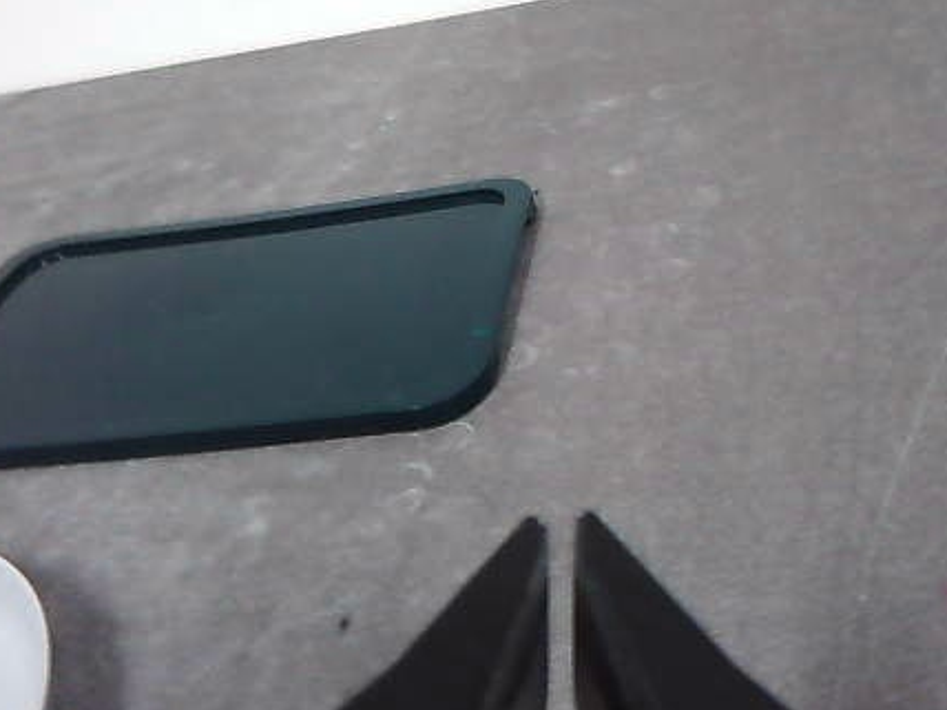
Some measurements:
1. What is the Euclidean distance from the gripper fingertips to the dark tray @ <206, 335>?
About 12.4 inches.
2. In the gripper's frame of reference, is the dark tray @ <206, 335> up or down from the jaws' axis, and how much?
Down: 3.3 inches.
